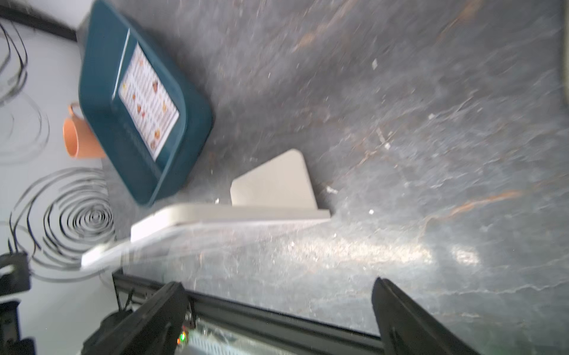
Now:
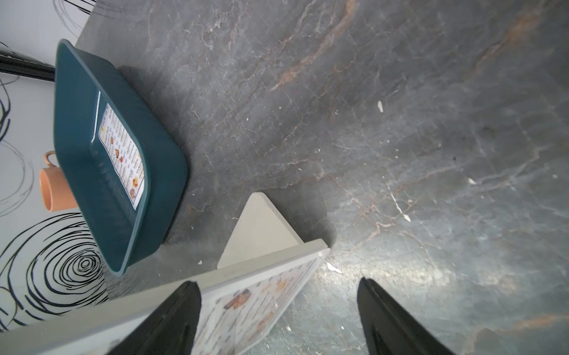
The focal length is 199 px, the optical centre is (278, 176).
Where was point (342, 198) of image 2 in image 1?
[342, 135]
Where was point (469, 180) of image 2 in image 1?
[430, 115]
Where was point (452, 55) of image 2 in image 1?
[425, 27]
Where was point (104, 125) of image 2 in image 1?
[126, 82]
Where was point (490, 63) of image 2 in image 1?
[448, 33]
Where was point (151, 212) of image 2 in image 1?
[182, 150]
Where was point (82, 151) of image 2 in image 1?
[104, 105]
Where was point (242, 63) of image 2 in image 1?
[267, 28]
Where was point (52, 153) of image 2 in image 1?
[76, 104]
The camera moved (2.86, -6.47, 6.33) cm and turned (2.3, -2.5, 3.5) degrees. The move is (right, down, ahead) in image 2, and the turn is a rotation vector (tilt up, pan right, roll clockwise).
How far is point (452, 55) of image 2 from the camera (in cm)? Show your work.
Match in image 1: (425, 27)
Lens distortion: small, but non-square pixels can throw off triangulation
Depth by eye ≈ 14.1 cm
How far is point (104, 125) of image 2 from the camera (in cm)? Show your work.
Match in image 1: (126, 82)
Lens distortion: small
Corrected for the turn = (126, 82) rotated by (-2.3, 2.5, -3.5) degrees = (137, 103)
Parallax in x = 137 − 104 = 33 px
Pixels from centre = 137 − 278 = -141 px
Depth = (focal length × move right − pixels from centre × move ahead) ÷ parallax = (199 × 2.86 − (-141) × 6.33) ÷ 33 = (569.14 − (-892.53)) ÷ 33 = 1461.67 ÷ 33 = 44.3 cm
